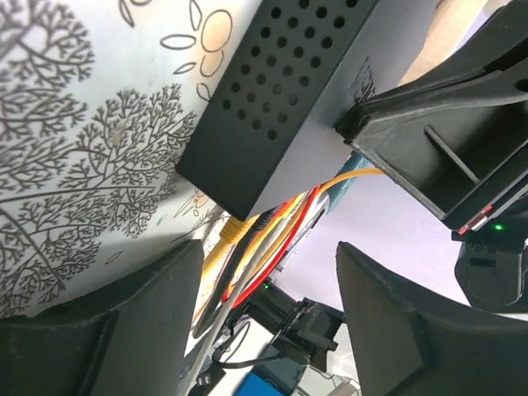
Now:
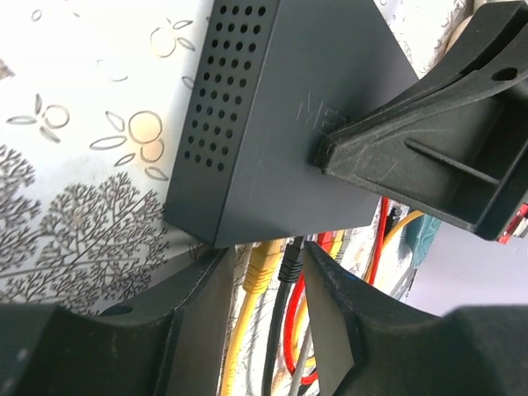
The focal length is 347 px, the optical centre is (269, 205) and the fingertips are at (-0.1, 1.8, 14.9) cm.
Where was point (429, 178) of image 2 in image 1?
[424, 163]
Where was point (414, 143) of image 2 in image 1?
[431, 131]
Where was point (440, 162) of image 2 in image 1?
[441, 152]
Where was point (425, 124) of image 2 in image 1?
[447, 114]
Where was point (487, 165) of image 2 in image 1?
[471, 160]
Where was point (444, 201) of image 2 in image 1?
[425, 185]
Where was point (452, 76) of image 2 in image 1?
[477, 69]
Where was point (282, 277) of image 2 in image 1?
[254, 225]
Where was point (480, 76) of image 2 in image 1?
[505, 79]
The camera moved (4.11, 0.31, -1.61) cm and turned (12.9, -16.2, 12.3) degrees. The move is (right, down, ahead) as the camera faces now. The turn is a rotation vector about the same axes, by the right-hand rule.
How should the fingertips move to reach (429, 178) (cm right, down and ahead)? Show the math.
Match in image 1: (424, 163)
Lens distortion: small
With the camera's turn undone = (424, 163) rotated by (-12.9, 16.2, -12.3) degrees = (552, 191)
Shift in x = 552 - 429 = 123 px
Pixels from centre = 552 - 269 = 283 px
Depth = (focal length × move right - pixels from centre × move ahead) / shift = (347 × 4.11 - 283 × (-1.61)) / 123 = (1426.17 - (-455.63)) / 123 = 1881.8 / 123 = 15.3 cm
Right of the camera = (x - centre x) × depth / focal length = (429 - 269) × 15.3 / 347 = 7.1 cm
Down from the camera = (y - centre y) × depth / focal length = (178 - 205) × 15.3 / 347 = -1.2 cm
Offset = (right, down, depth) - fingertips = (7.1, -1.2, 15.3) - (-0.1, 1.8, 14.9) = (7.2, -3.0, 0.4) cm
Would the fingertips close on that exact spot? no
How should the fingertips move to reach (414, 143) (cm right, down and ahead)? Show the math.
Match in image 1: (431, 131)
Lens distortion: small
With the camera's turn undone = (431, 131) rotated by (-12.9, 16.2, -12.3) degrees = (547, 155)
Shift in x = 547 - 414 = 133 px
Pixels from centre = 547 - 269 = 278 px
Depth = (focal length × move right - pixels from centre × move ahead) / shift = (347 × 4.11 - 278 × (-1.61)) / 133 = (1426.17 - (-447.58)) / 133 = 1873.75 / 133 = 14.1 cm
Right of the camera = (x - centre x) × depth / focal length = (414 - 269) × 14.1 / 347 = 5.9 cm
Down from the camera = (y - centre y) × depth / focal length = (143 - 205) × 14.1 / 347 = -2.5 cm
Offset = (right, down, depth) - fingertips = (5.9, -2.5, 14.1) - (-0.1, 1.8, 14.9) = (6.0, -4.3, -0.8) cm
Would the fingertips close on that exact spot? no
